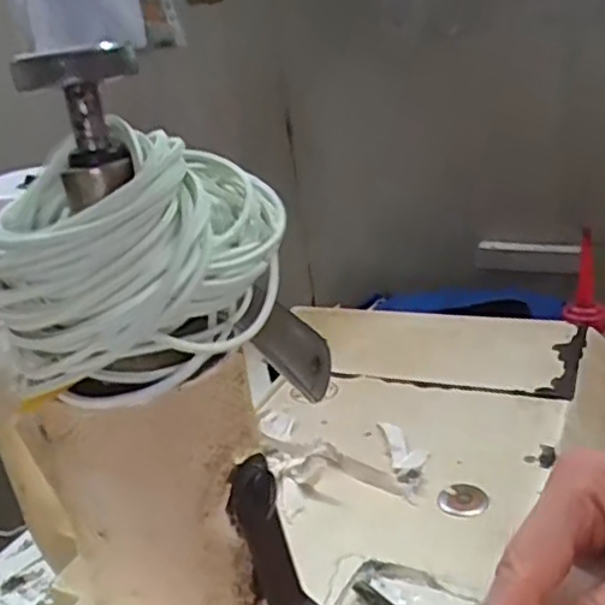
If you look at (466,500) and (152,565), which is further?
(466,500)

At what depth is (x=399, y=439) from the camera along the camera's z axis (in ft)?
1.32

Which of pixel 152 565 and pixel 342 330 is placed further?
pixel 342 330

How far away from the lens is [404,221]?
0.74 m

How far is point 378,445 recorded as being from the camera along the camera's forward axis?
1.333 feet

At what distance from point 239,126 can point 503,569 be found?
2.072 ft

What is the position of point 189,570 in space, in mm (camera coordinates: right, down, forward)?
(-26, 62, 165)

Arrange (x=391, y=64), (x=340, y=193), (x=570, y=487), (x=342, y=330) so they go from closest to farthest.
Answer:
(x=570, y=487) → (x=342, y=330) → (x=391, y=64) → (x=340, y=193)

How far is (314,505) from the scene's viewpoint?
14.32 inches

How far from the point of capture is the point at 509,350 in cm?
48.7

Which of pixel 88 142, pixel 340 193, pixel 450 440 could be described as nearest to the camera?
pixel 88 142

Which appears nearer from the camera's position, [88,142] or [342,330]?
[88,142]

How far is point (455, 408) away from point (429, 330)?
10.8 centimetres

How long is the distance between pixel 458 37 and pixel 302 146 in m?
0.23

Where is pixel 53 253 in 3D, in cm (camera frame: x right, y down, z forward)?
(-4.8, -1.0, 13.8)

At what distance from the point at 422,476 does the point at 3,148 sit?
0.78 metres

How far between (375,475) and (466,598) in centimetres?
8.8

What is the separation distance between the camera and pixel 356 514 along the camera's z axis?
355 millimetres

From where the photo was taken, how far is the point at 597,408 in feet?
1.41

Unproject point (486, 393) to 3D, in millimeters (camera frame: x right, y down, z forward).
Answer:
(113, 56, 440)

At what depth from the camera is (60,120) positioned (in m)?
0.89

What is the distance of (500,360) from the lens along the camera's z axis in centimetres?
47.6

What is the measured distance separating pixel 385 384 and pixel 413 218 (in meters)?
0.31
